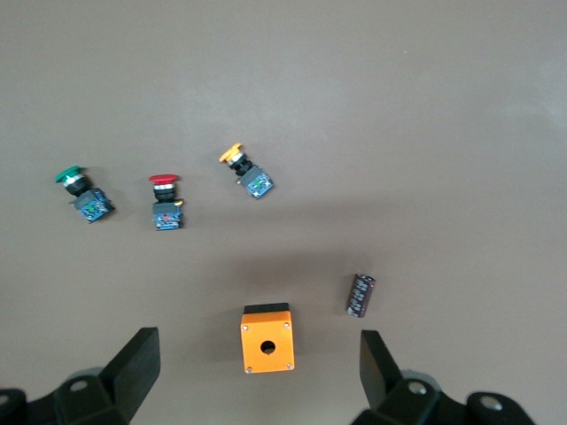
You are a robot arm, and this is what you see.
Input: What's the left-right separation from the fingertips to the red-capped button? Roughly is fine.
Output: 16 cm to the left.
Input: In the direction the fingers point, how far is the red-capped button ahead of the jaws? Roughly is fine.
Output: 33 cm.
Input: How far is the orange box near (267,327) from the end effector fingertips? Roughly is fine.
Output: 34 cm.
Input: In image space from the wrist cam, does the gripper go up or down toward the red-capped button?
Output: Up.
